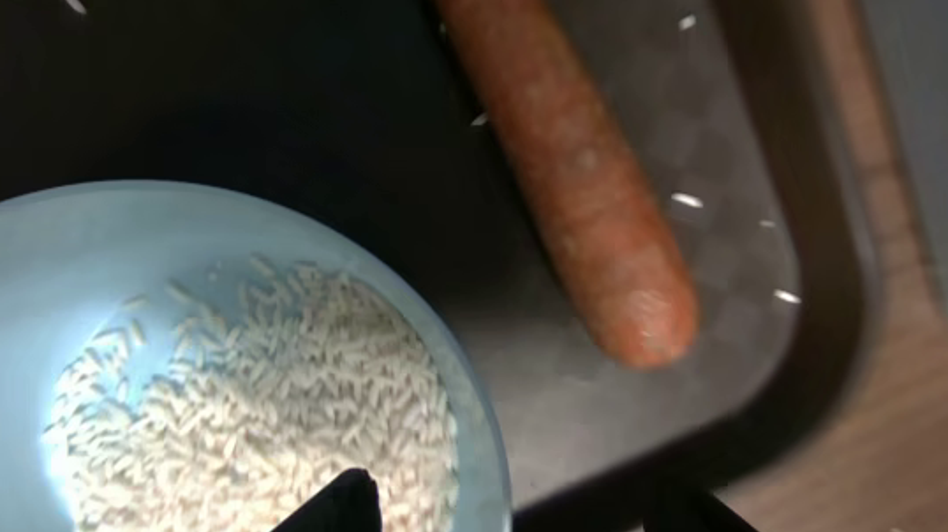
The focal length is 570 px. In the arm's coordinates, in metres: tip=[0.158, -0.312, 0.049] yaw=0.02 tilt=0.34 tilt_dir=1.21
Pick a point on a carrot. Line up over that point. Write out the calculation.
Carrot: at (575, 155)
Going straight down, the gripper lands at: (481, 423)
Offset right in the image: about 0.018 m
Offset up in the image: about 0.060 m
Image right, in the arm's axes = (cos(yaw), sin(yaw)) = (cos(0.02), sin(0.02)) = (1.000, 0.020)
Image up, in the arm's axes = (-sin(yaw), cos(yaw)) = (-0.020, 1.000)
Move = offset right * image right + offset up * image up = 0.018 * (1.000, 0.020) + 0.060 * (-0.020, 1.000) = (0.017, 0.060) m
Goal = tip + move = (0.158, -0.312) + (0.017, 0.060) = (0.175, -0.252) m
Length of the move = sqrt(0.017^2 + 0.060^2) = 0.062 m
Lined up already (within 0.02 m)? 0.062 >= 0.02, so no
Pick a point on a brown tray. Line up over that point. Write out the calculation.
Brown tray: at (203, 85)
Going straight down, the gripper lands at: (481, 423)
Offset right in the image: about -0.062 m
Offset up in the image: about 0.076 m
Image right, in the arm's axes = (cos(yaw), sin(yaw)) = (cos(0.02), sin(0.02)) = (1.000, 0.020)
Image up, in the arm's axes = (-sin(yaw), cos(yaw)) = (-0.020, 1.000)
Move = offset right * image right + offset up * image up = -0.062 * (1.000, 0.020) + 0.076 * (-0.020, 1.000) = (-0.064, 0.075) m
Goal = tip + move = (0.158, -0.312) + (-0.064, 0.075) = (0.094, -0.237) m
Length of the move = sqrt((-0.064)^2 + 0.075^2) = 0.099 m
Lined up already (within 0.02 m)? 0.099 >= 0.02, so no
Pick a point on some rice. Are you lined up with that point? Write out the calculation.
Rice: at (256, 439)
Going straight down, the gripper lands at: (481, 423)
Offset right in the image: about -0.052 m
Offset up in the image: about -0.006 m
Image right, in the arm's axes = (cos(yaw), sin(yaw)) = (cos(0.02), sin(0.02)) = (1.000, 0.020)
Image up, in the arm's axes = (-sin(yaw), cos(yaw)) = (-0.020, 1.000)
Move = offset right * image right + offset up * image up = -0.052 * (1.000, 0.020) + (-0.006) * (-0.020, 1.000) = (-0.052, -0.007) m
Goal = tip + move = (0.158, -0.312) + (-0.052, -0.007) = (0.106, -0.319) m
Length of the move = sqrt((-0.052)^2 + (-0.007)^2) = 0.052 m
Lined up (within 0.02 m)? 0.052 >= 0.02, so no
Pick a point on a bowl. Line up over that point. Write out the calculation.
Bowl: at (18, 288)
Going straight down, the gripper lands at: (481, 423)
Offset right in the image: about -0.092 m
Offset up in the image: about 0.032 m
Image right, in the arm's axes = (cos(yaw), sin(yaw)) = (cos(0.02), sin(0.02)) = (1.000, 0.020)
Image up, in the arm's axes = (-sin(yaw), cos(yaw)) = (-0.020, 1.000)
Move = offset right * image right + offset up * image up = -0.092 * (1.000, 0.020) + 0.032 * (-0.020, 1.000) = (-0.093, 0.030) m
Goal = tip + move = (0.158, -0.312) + (-0.093, 0.030) = (0.065, -0.282) m
Length of the move = sqrt((-0.093)^2 + 0.030^2) = 0.098 m
Lined up already (within 0.02 m)? 0.098 >= 0.02, so no
